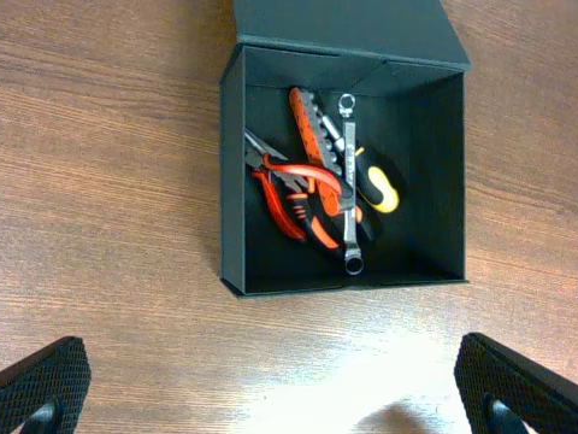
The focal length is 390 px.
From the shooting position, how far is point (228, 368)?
352mm

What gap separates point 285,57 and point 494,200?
0.978 ft

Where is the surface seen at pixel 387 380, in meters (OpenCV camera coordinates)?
(0.101, 0.168, 0.405)

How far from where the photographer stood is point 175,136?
0.338m

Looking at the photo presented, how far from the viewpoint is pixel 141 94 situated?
12.98 inches

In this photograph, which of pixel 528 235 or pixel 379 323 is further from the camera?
pixel 528 235

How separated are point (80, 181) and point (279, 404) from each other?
0.881 ft

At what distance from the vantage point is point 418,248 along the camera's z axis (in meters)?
0.393

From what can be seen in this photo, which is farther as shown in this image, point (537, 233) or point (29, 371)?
point (537, 233)

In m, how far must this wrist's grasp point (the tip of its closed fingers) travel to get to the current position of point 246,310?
0.270

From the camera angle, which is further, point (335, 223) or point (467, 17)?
point (467, 17)

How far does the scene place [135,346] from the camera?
0.328m

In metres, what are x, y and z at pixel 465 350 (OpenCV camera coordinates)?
(0.042, 0.032, 0.094)

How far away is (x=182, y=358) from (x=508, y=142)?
0.422 meters

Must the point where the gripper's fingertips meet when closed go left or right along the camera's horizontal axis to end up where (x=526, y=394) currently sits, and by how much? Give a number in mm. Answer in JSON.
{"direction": "right", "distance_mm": 47}

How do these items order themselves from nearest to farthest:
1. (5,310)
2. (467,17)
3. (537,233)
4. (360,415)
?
(5,310)
(360,415)
(467,17)
(537,233)

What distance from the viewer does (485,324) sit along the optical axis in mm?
445

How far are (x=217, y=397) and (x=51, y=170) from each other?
24.1 cm

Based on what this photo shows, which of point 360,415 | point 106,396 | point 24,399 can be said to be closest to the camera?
point 24,399

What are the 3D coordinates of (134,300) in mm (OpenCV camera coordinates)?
(-132, 71, 327)

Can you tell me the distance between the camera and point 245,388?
0.358 meters

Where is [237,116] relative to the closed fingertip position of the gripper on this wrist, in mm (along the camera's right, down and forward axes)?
(-34, -108, 194)

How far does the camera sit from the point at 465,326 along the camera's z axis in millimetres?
436

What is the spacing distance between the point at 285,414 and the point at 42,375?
1.102 feet

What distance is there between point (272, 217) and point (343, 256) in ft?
0.250

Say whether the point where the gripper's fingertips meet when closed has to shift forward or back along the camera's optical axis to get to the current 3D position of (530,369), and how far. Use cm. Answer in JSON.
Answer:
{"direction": "back", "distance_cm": 2.2}

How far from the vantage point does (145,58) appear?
0.331 meters
